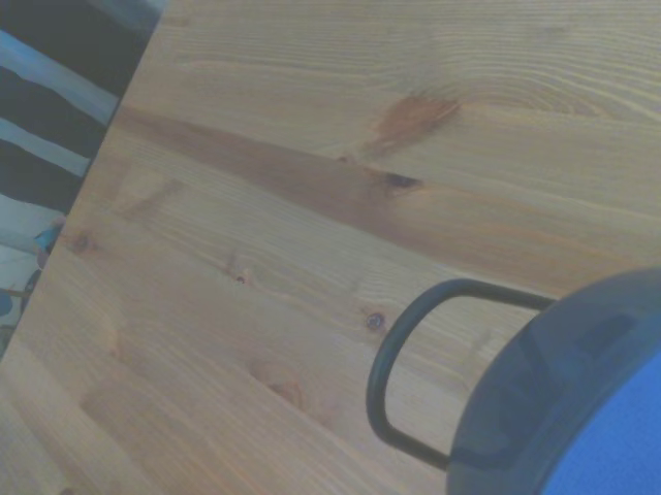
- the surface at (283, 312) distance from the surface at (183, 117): 22 centimeters
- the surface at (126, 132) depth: 57 centimeters
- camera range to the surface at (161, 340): 44 centimeters
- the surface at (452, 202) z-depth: 32 centimeters
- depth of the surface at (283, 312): 37 centimeters
